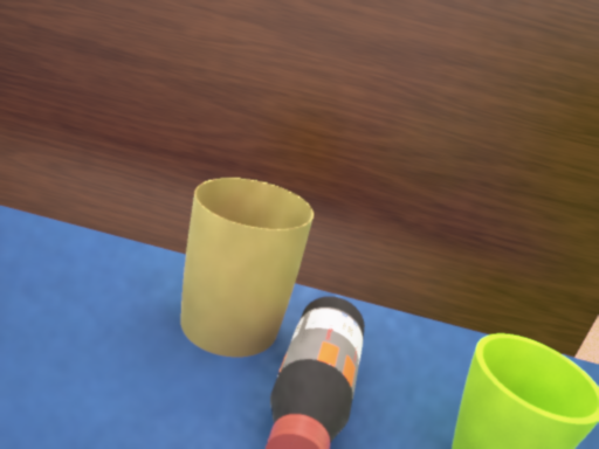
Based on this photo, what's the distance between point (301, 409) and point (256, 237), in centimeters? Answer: 9.7 cm
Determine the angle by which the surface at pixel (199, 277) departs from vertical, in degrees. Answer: 2 degrees
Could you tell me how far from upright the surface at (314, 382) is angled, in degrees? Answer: 68 degrees
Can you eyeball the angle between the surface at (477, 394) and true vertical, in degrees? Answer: 7 degrees
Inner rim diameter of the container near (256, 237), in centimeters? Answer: 7.4 cm
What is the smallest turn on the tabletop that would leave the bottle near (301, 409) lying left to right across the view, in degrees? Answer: 78 degrees
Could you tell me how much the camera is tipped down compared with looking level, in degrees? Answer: 24 degrees
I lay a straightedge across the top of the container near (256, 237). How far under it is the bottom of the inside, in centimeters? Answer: 9.1 cm
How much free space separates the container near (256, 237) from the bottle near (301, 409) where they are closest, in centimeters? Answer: 1.1 cm
